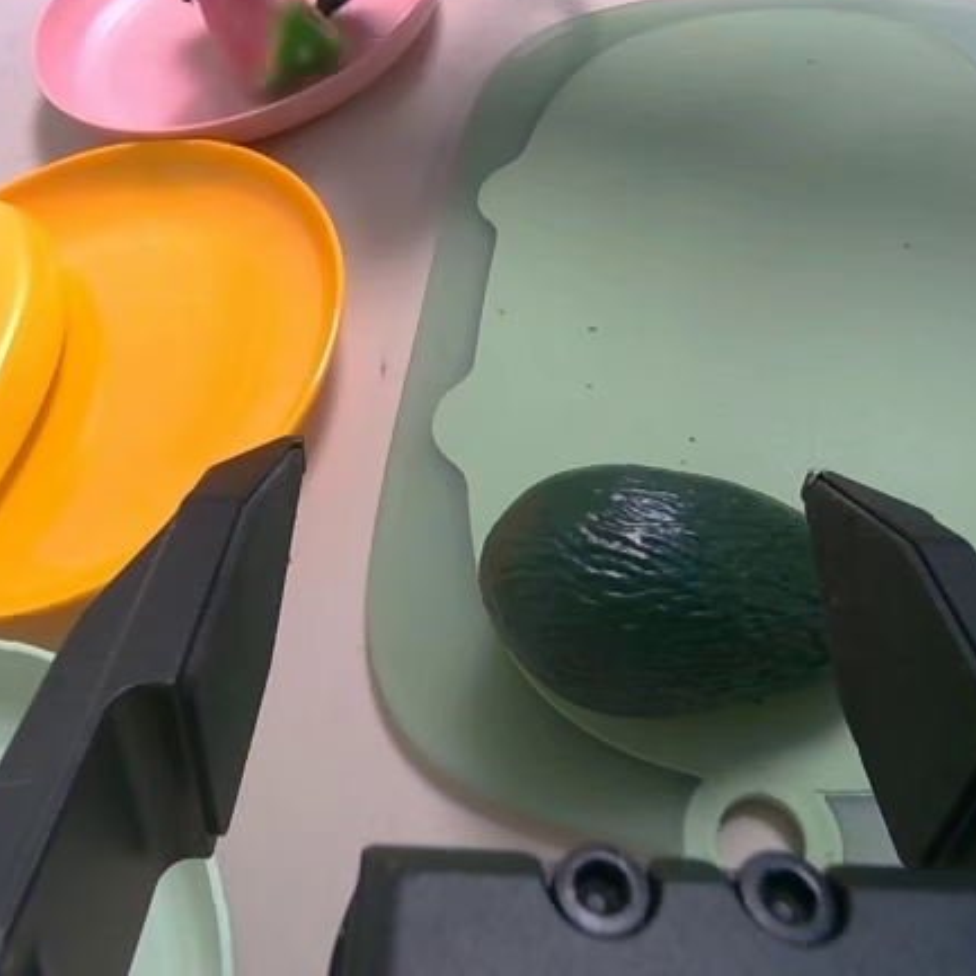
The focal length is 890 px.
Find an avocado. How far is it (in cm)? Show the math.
Position in the image: (650, 591)
Edge pixels: (634, 466), (665, 714)
Size in the image = √((665 - 634)² + (714 - 466)²) = 250 px
Actual size ≈ 5.1 cm
Distance = focal length · actual size / size in the image = 890 · 5.1 / 250 = 18.2 cm
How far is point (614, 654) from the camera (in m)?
0.172
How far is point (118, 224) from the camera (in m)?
0.359
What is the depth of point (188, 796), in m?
0.087
